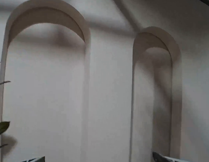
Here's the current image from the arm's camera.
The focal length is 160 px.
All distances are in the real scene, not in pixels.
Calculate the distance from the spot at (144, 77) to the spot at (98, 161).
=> 1.20m
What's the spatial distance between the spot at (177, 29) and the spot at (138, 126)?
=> 1.41m
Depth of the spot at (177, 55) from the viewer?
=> 2.26m
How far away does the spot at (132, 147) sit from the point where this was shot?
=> 1.91m
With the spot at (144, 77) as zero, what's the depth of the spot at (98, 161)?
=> -0.61m
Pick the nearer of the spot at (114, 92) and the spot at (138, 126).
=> The spot at (114, 92)
